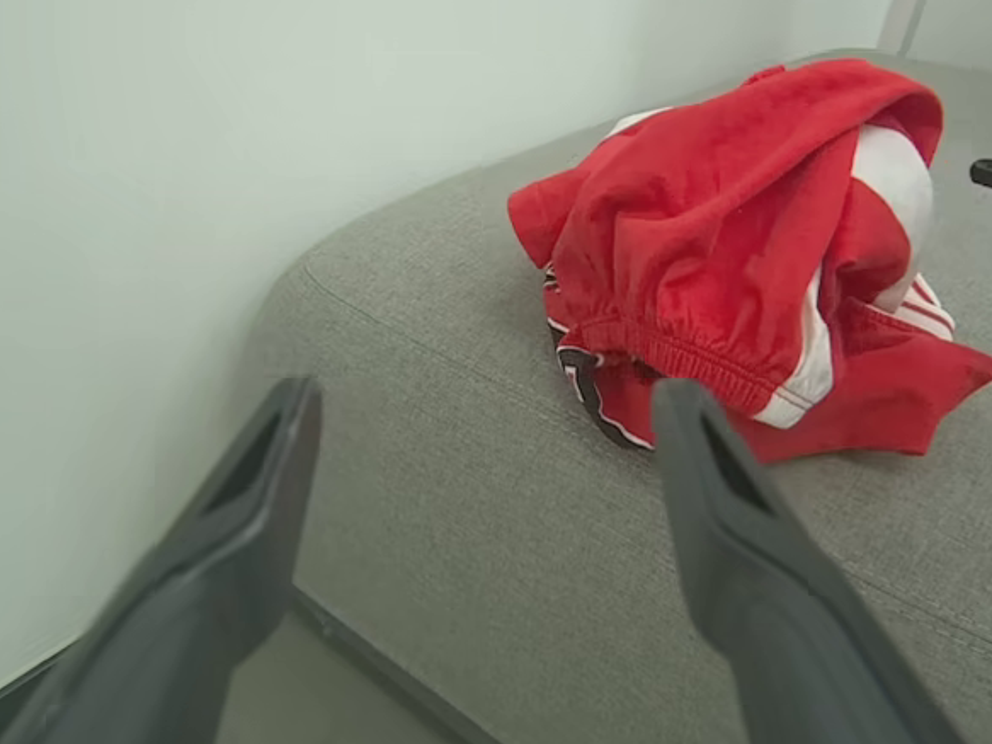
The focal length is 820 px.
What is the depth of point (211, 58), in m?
0.471
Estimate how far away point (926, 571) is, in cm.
34.3
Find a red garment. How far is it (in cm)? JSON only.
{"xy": [720, 240], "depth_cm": 31.4}
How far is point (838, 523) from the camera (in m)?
0.356
